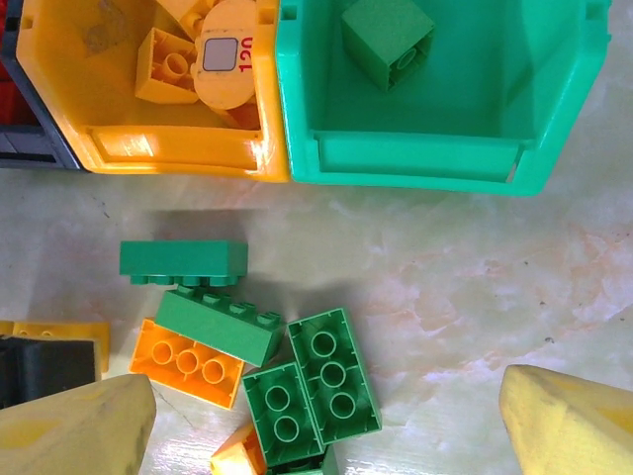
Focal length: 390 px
Operator: Guess how far the green cube located at x=388, y=42 is from the lens. (in m) Reply in plain English.
Robot: The camera sees the green cube located at x=388, y=42 at a depth of 0.192 metres.
Operator: Report the depth value at the loose green legos located at x=336, y=371. (in m) Reply in plain English.
Robot: The loose green legos located at x=336, y=371 appears at a camera distance of 0.202 metres.
Operator: distance from camera to the spot at pixel x=105, y=112? (in m) Reply in plain English.
Robot: Seen from the camera, the spot at pixel x=105, y=112 lies at a depth of 0.216 metres.
